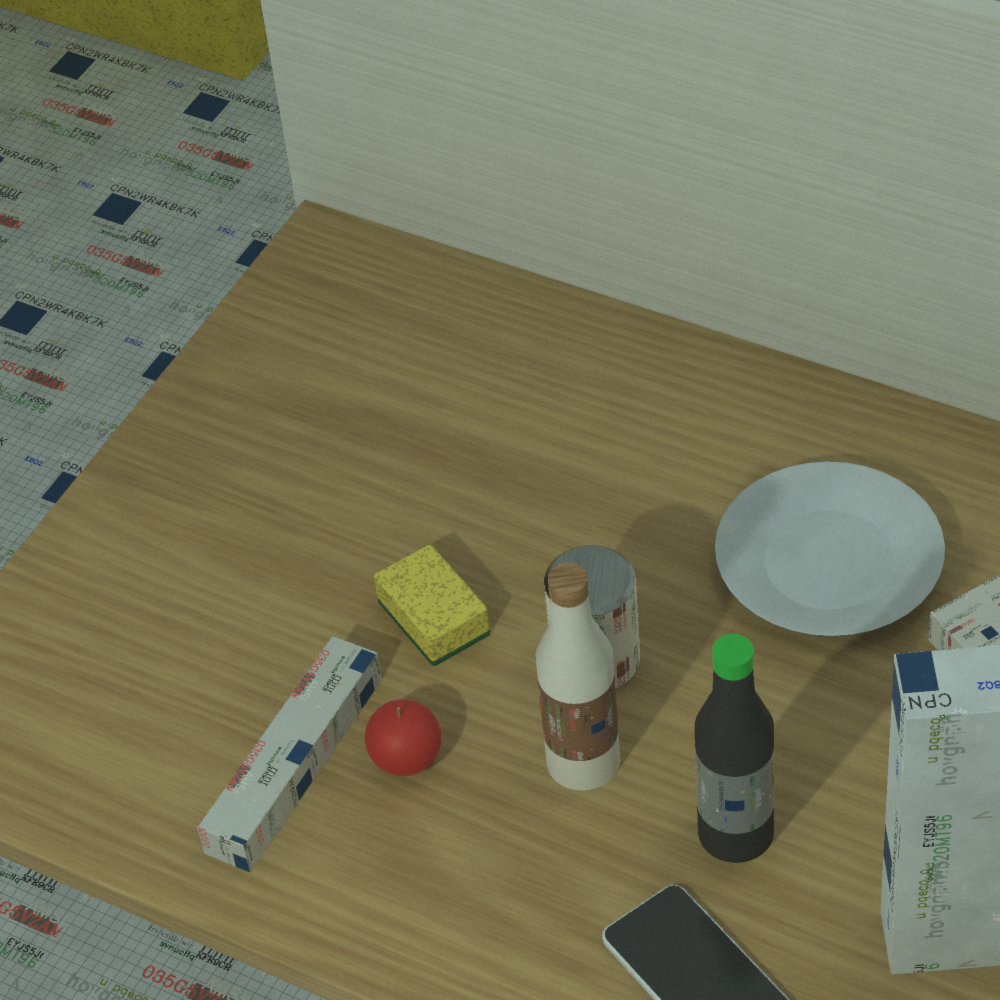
| camera-to-surface at (882, 753) distance | 7 feet |
| 3D dist the plate near (830, 548) to the sponge near (432, 605) | 1 foot |
| the box near (290, 754) depth from viewpoint | 7 feet |
| line length the bottle near (734, 758) to the surface at (843, 325) | 2 feet |
